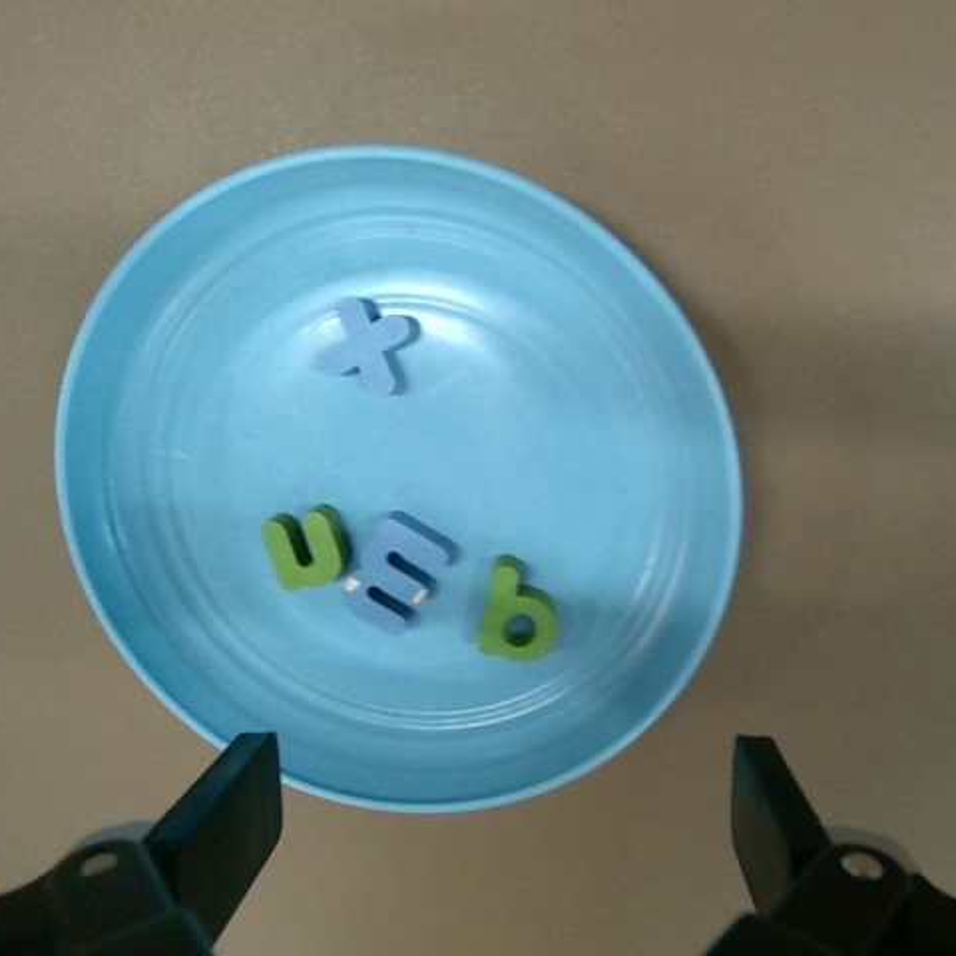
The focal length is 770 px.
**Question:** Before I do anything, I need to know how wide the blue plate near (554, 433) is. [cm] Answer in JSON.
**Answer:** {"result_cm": 19.5}

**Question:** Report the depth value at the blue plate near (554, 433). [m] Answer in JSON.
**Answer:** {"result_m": 0.234}

